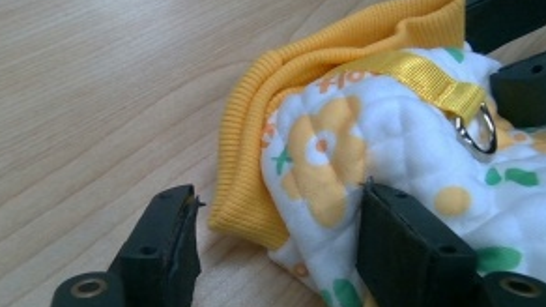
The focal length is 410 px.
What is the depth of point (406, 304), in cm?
7.4
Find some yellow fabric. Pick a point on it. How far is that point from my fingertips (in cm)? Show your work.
Where the fingertips would meet: pixel (272, 221), depth ≈ 11.4 cm
Yellow fabric: pixel (453, 96), depth ≈ 11.0 cm
Forward = object depth - fingertip depth = 11.0 - 11.4 = -0.4 cm
Right of the fingertips ≈ 4.9 cm
Down from the fingertips ≈ -3.4 cm
Straight-line distance = sqrt(forward^2 + right^2 + down^2) = sqrt((-0.4)^2 + 4.9^2 + (-3.4)^2) = 6.0 cm
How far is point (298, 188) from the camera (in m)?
0.113
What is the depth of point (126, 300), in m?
0.072
